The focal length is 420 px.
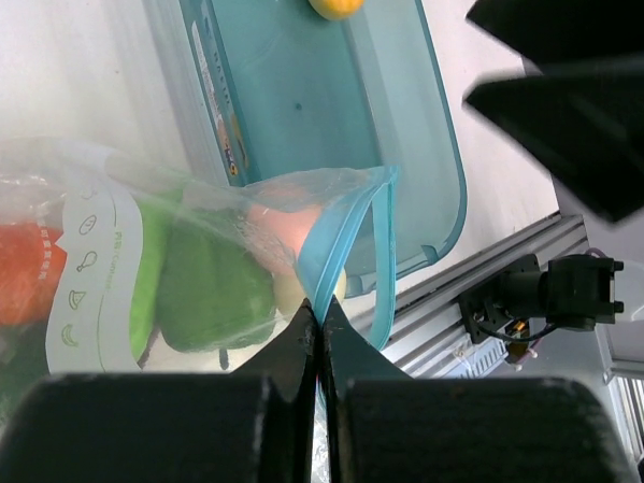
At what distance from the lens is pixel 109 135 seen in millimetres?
324

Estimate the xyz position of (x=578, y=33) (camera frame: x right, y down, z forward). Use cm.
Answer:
(14.3, -11.5, 23.4)

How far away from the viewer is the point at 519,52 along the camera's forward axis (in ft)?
0.814

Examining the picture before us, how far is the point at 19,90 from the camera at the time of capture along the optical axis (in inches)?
11.58

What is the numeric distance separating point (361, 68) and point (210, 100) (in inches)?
8.24

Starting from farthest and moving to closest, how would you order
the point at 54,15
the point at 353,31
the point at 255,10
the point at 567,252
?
the point at 567,252, the point at 353,31, the point at 255,10, the point at 54,15

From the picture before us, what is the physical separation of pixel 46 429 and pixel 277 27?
46.1cm

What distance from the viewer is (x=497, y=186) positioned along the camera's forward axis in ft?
2.041

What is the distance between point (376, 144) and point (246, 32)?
0.184 m

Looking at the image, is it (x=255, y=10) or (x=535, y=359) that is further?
(x=535, y=359)

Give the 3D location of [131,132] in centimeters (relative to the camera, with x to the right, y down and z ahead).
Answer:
(-15.1, -8.6, 33.3)

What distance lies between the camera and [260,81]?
0.412 m

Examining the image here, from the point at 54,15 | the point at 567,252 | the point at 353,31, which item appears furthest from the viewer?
the point at 567,252

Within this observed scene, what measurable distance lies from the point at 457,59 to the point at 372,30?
177 millimetres

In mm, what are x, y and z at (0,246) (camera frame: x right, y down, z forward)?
(-196, 3, 255)

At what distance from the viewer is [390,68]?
1.585 ft

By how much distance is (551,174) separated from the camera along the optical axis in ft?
0.610

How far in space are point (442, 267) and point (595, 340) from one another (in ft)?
1.405

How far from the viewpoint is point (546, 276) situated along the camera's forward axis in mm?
537

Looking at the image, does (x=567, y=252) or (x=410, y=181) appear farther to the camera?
(x=567, y=252)

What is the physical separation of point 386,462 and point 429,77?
1.552 ft

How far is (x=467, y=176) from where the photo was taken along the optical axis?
1.909 ft

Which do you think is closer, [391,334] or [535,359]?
[391,334]
